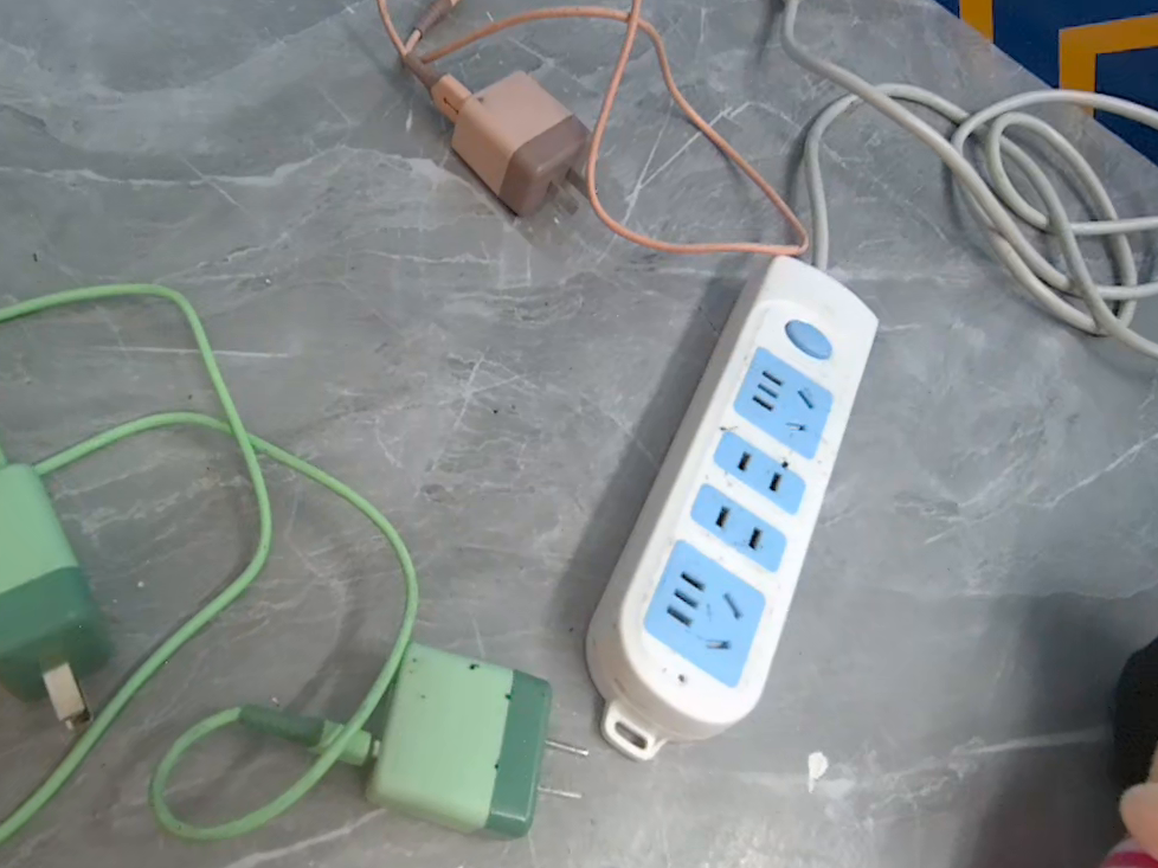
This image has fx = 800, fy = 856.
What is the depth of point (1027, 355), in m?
0.387
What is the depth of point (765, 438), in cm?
28.6
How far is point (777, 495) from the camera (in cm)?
27.6
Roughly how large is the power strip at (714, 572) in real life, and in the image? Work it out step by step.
Physical span ≈ 19.7 cm
Edge pixels: (631, 756), (844, 286)
Span in pixels = √((844 − 631)² + (756 − 286)²) = 516 px
